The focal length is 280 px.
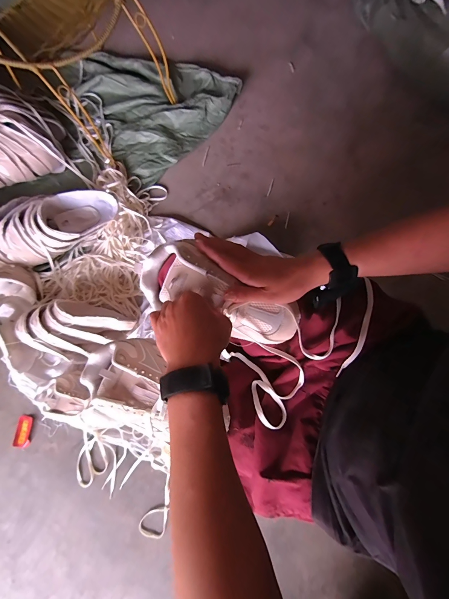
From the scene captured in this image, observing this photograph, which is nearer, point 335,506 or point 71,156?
point 335,506

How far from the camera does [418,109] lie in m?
1.014

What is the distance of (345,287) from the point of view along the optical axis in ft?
1.410

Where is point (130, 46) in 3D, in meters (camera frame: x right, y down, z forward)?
(-0.362, -0.976, 1.078)

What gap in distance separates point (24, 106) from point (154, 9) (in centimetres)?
69.9

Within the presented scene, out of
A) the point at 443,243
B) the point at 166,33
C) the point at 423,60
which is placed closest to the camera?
the point at 443,243

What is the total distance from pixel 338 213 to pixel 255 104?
0.529 meters

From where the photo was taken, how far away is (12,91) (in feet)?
3.116

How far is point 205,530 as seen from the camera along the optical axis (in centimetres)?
20.5

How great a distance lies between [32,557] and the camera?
32.03 inches

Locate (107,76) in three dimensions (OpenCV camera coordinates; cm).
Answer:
(-44.3, -84.2, 105.4)

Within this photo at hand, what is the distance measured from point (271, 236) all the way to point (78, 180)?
0.728m

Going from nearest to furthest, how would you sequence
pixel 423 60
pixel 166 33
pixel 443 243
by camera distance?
pixel 443 243 → pixel 423 60 → pixel 166 33

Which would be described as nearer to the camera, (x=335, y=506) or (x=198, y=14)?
(x=335, y=506)

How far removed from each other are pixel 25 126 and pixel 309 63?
1128mm

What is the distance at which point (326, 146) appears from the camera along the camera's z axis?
1.041m

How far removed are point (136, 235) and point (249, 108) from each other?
0.662 meters

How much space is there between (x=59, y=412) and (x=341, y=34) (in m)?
1.654

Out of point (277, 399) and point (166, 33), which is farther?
point (166, 33)

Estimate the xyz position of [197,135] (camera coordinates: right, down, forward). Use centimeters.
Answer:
(-10.0, -61.7, 105.0)

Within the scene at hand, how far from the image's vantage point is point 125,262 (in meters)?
0.935

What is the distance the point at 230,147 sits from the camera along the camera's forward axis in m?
1.048

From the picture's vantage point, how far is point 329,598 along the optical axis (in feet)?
2.475
